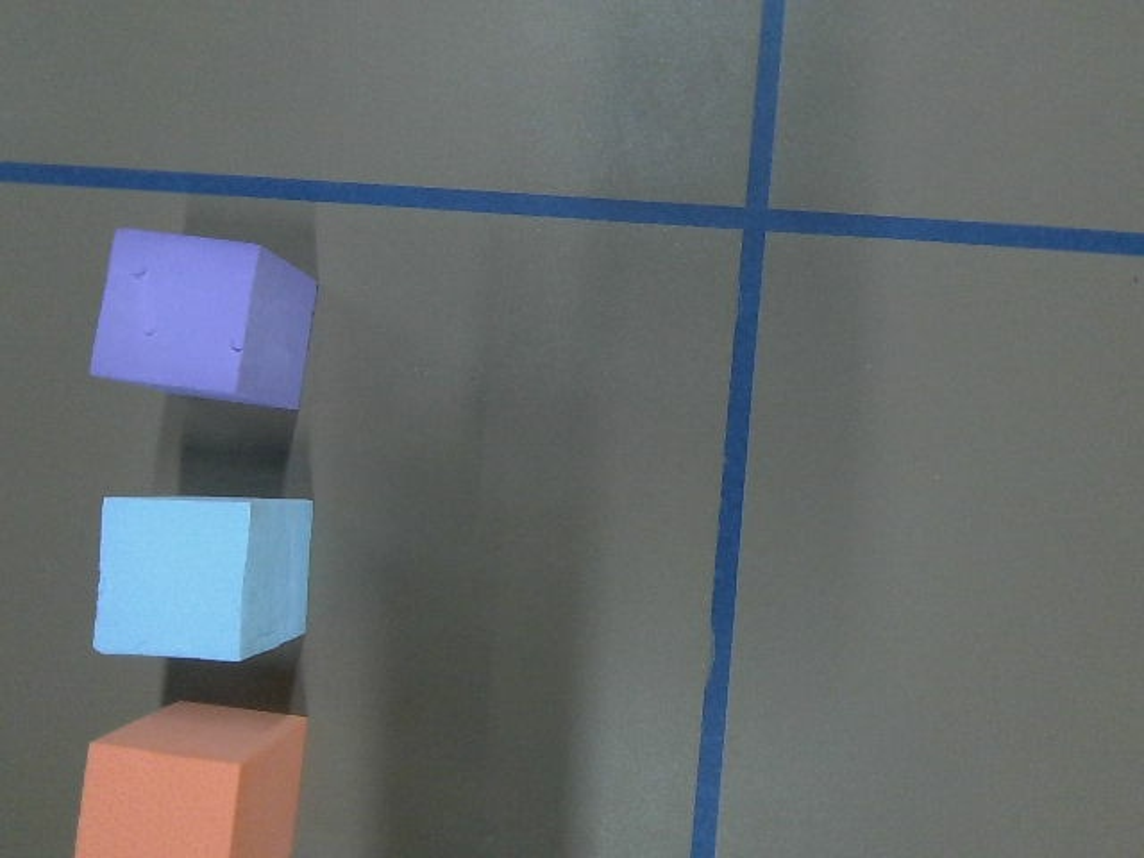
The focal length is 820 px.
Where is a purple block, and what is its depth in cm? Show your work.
Position in the image: (204, 317)
Opposite edges: (193, 396), (217, 240)
Span in the image = sqrt((217 - 193)^2 + (396 - 240)^2) = 158 px
Physical span: about 6.2 cm
Distance = focal length * physical span / span in the image = 820 * 6.2 / 158 = 32.2 cm
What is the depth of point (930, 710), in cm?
35.1
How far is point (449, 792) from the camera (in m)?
0.36
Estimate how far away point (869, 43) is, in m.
0.38
